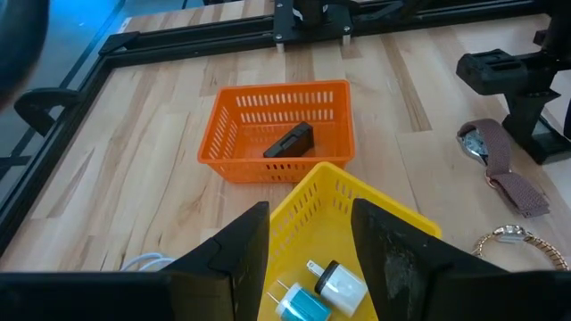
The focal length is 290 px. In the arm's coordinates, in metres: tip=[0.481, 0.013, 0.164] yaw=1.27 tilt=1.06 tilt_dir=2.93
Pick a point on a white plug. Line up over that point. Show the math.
White plug: pixel (337, 284)
Spot straight below the gripper: (332, 308)
Offset right in the image ~ 0.006 m
Offset up in the image ~ 0.015 m
Image right, in the arm's axes = (cos(yaw), sin(yaw)) = (cos(1.27), sin(1.27)) = (0.296, 0.955)
Image up, in the arm's axes = (-sin(yaw), cos(yaw)) = (-0.955, 0.296)
Move = offset right * image right + offset up * image up = 0.006 * (0.296, 0.955) + 0.015 * (-0.955, 0.296) = (-0.013, 0.010) m
New position = tip + move = (0.481, 0.013) + (-0.013, 0.010) = (0.468, 0.023) m
Length of the move = sqrt((-0.013)**2 + 0.010**2) = 0.016 m
Lined up to begin with (within 0.02 m)? 0.016 < 0.02, so yes
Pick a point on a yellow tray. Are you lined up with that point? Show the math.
Yellow tray: pixel (330, 201)
Spot straight below the gripper: (332, 308)
Offset right in the image ~ 0.008 m
Offset up in the image ~ 0.100 m
Image right, in the arm's axes = (cos(yaw), sin(yaw)) = (cos(1.27), sin(1.27)) = (0.296, 0.955)
Image up, in the arm's axes = (-sin(yaw), cos(yaw)) = (-0.955, 0.296)
Move = offset right * image right + offset up * image up = 0.008 * (0.296, 0.955) + 0.100 * (-0.955, 0.296) = (-0.093, 0.037) m
New position = tip + move = (0.481, 0.013) + (-0.093, 0.037) = (0.388, 0.050) m
Length of the move = sqrt((-0.093)**2 + 0.037**2) = 0.100 m
Lined up (within 0.02 m)? 0.100 >= 0.02, so no
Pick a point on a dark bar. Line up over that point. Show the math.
Dark bar: pixel (290, 141)
Spot straight below the gripper: (332, 308)
Offset right in the image ~ -0.030 m
Offset up in the image ~ 0.170 m
Image right, in the arm's axes = (cos(yaw), sin(yaw)) = (cos(1.27), sin(1.27)) = (0.296, 0.955)
Image up, in the arm's axes = (-sin(yaw), cos(yaw)) = (-0.955, 0.296)
Move = offset right * image right + offset up * image up = -0.030 * (0.296, 0.955) + 0.170 * (-0.955, 0.296) = (-0.171, 0.022) m
New position = tip + move = (0.481, 0.013) + (-0.171, 0.022) = (0.310, 0.035) m
Length of the move = sqrt((-0.171)**2 + 0.022**2) = 0.172 m
Lined up to begin with (within 0.02 m)? 0.172 >= 0.02, so no
